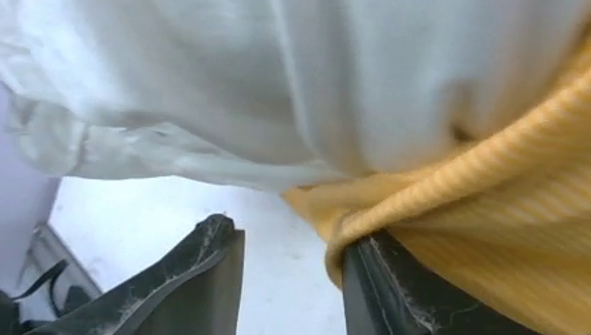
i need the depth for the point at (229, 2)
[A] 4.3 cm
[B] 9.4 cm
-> B
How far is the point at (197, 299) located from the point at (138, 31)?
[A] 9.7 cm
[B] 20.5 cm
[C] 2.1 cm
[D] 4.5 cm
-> D
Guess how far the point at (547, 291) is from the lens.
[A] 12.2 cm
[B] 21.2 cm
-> A
